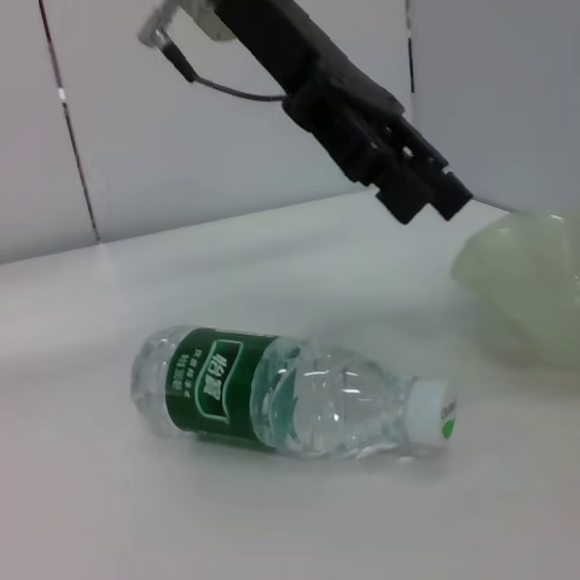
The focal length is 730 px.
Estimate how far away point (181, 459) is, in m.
0.401
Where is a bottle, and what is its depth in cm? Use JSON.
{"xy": [288, 394], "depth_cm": 36.8}
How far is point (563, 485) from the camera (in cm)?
35.1
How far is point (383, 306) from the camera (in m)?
0.575
